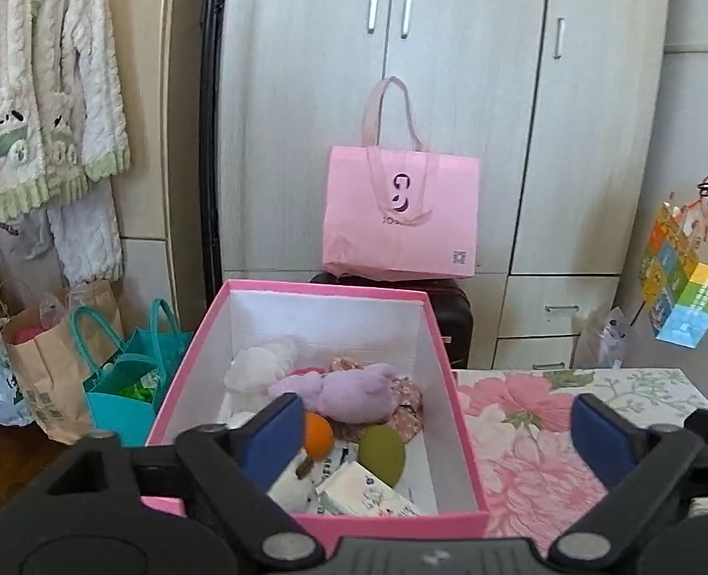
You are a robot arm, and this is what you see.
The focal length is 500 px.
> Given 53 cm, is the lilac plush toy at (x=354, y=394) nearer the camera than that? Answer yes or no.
Yes.
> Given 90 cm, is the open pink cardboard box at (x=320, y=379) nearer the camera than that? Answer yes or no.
Yes.
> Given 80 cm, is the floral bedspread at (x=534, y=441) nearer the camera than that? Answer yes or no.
Yes.
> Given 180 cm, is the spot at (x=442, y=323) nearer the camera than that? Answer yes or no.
Yes.
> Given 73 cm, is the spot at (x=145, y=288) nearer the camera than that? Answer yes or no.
No.
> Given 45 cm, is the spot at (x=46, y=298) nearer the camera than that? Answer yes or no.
No.
